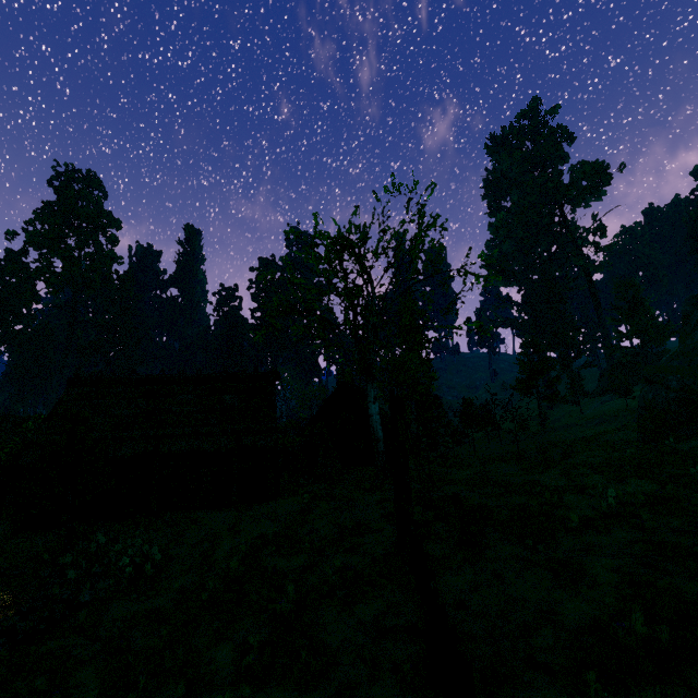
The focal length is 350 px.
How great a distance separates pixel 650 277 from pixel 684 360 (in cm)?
6229

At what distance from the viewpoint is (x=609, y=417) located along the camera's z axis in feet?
124

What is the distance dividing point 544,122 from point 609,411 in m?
63.1

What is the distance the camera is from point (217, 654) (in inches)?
265

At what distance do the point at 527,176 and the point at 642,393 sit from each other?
67928mm

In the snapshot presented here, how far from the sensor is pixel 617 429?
30062 millimetres

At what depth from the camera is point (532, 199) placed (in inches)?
2520

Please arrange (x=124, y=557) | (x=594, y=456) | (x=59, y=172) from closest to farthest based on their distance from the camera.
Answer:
1. (x=124, y=557)
2. (x=594, y=456)
3. (x=59, y=172)

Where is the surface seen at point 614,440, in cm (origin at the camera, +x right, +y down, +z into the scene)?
(1996, 685, 2623)

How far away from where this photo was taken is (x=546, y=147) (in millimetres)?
69250

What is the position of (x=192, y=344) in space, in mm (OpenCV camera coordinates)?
(-34670, -1087, 77312)

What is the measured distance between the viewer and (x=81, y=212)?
64.1m

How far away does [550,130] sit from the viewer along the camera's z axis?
233 feet

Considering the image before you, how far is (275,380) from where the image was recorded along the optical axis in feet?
80.9

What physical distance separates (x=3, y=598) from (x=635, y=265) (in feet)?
347

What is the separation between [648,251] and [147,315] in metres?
112

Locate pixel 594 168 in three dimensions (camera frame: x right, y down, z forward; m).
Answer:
(41.47, -30.43, 58.84)

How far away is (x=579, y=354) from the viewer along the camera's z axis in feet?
202

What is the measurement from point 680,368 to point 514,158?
61007mm

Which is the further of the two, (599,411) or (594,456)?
(599,411)

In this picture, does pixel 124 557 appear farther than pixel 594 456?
No

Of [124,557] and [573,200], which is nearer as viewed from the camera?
[124,557]

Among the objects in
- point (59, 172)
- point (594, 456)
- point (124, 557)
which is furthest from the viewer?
point (59, 172)
